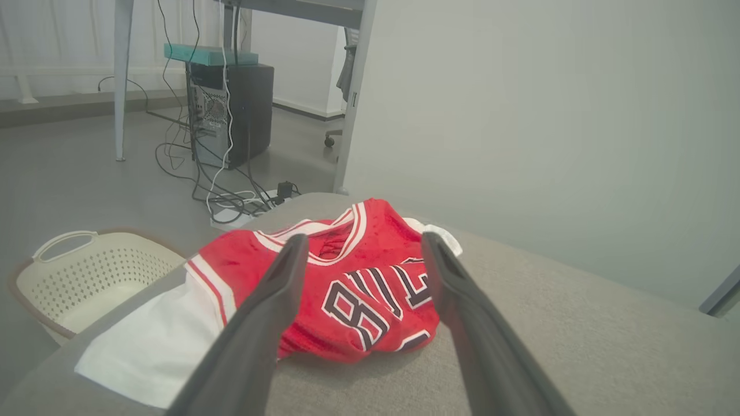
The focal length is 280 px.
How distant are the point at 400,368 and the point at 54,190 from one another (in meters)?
1.411

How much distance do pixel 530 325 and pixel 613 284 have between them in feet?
0.738

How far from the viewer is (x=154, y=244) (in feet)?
2.031

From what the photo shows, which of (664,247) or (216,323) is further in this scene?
(664,247)

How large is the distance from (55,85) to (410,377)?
2433 mm

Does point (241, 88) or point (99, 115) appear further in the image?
point (99, 115)

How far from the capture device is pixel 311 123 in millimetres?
2568

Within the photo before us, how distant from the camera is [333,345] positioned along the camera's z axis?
0.177m

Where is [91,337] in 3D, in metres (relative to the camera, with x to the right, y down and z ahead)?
(-0.210, 0.088, 0.205)

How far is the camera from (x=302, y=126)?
95.83 inches

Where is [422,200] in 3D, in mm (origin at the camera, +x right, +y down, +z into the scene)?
(143, -55, 756)

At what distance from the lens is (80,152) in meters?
1.242

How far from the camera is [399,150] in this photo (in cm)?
72.3

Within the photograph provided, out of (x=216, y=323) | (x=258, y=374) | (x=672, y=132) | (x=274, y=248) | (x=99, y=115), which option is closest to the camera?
(x=258, y=374)

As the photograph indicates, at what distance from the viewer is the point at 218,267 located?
0.246m

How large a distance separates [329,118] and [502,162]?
2.401 m

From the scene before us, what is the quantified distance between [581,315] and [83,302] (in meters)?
0.913

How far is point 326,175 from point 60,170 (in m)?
1.142

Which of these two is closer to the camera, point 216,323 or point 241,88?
point 216,323

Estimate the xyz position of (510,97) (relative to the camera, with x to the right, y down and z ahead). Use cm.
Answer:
(30.2, -26.5, 59.6)

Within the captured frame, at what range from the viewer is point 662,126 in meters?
0.527

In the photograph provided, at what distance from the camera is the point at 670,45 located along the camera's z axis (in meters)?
0.475

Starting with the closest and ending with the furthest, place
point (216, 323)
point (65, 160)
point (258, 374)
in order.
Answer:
point (258, 374) → point (216, 323) → point (65, 160)
